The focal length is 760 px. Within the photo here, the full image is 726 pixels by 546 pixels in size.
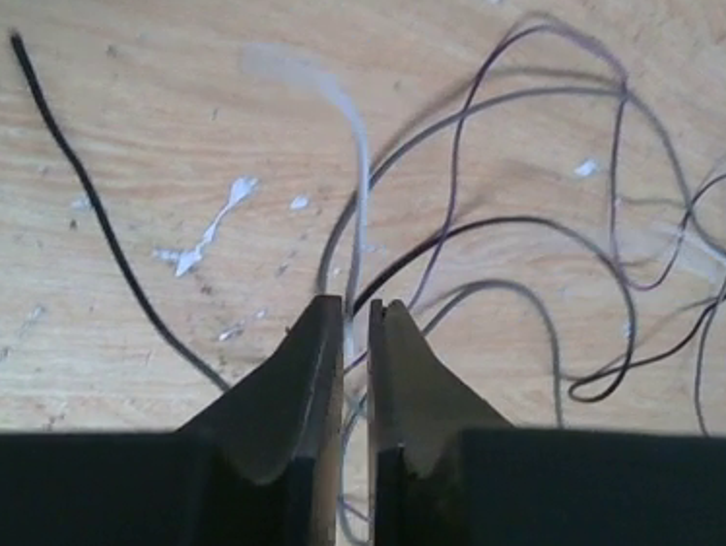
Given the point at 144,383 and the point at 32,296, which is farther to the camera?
the point at 144,383

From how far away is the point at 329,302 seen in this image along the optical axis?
5.53 inches

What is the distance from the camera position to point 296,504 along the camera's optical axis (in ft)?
0.16

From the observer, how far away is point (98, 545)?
0.104 feet

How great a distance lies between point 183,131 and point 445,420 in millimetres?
167

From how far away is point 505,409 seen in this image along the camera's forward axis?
38.2 cm

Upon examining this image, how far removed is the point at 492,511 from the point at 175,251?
0.717 feet

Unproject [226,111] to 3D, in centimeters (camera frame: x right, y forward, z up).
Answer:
(-4.3, 23.4, 5.0)

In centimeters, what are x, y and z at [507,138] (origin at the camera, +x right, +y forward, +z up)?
(6.0, 31.7, 5.6)

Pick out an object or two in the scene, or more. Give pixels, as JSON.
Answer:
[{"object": "pale wire", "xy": [362, 166]}]

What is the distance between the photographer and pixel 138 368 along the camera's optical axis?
24.7 cm

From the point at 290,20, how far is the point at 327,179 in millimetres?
57

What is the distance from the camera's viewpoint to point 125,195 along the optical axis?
0.733 ft

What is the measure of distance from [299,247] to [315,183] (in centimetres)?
2.4

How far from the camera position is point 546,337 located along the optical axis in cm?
38.2

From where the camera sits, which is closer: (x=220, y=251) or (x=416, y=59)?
(x=220, y=251)

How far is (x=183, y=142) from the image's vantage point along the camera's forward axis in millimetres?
229

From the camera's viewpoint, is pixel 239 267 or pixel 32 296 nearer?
pixel 32 296
